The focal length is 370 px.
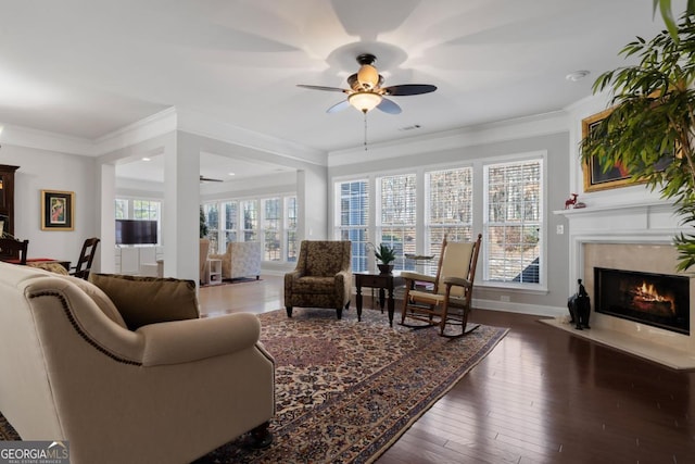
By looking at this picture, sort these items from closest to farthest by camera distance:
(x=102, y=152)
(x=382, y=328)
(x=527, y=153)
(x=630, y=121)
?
1. (x=630, y=121)
2. (x=382, y=328)
3. (x=527, y=153)
4. (x=102, y=152)

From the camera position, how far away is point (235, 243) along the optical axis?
832 cm

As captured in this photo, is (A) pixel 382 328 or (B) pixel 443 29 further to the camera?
(A) pixel 382 328

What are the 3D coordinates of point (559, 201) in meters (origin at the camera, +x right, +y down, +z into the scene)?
(2.80, -0.40, 4.85)

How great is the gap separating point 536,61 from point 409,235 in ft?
11.0

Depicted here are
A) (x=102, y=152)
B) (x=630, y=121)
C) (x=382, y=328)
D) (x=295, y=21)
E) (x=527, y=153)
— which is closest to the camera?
(x=630, y=121)

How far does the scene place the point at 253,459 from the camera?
1757 millimetres

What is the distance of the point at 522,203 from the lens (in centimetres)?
520

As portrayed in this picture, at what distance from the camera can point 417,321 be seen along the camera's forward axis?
4.57 metres

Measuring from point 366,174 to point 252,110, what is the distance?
2548 millimetres

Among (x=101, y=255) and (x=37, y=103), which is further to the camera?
(x=101, y=255)

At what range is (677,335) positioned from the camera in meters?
3.53

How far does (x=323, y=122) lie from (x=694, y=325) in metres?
4.70

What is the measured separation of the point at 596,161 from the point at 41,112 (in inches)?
274

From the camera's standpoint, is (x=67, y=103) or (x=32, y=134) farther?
(x=32, y=134)

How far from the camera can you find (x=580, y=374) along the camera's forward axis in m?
2.89

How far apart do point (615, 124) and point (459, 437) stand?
1.77 metres

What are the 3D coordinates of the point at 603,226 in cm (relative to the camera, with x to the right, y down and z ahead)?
(291, -6, 418)

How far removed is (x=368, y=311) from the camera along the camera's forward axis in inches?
205

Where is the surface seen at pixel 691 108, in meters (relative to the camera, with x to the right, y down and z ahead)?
(1.49, -0.54, 1.59)

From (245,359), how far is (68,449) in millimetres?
699

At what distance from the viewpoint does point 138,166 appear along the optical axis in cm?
836

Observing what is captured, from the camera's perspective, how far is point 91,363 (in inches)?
50.1
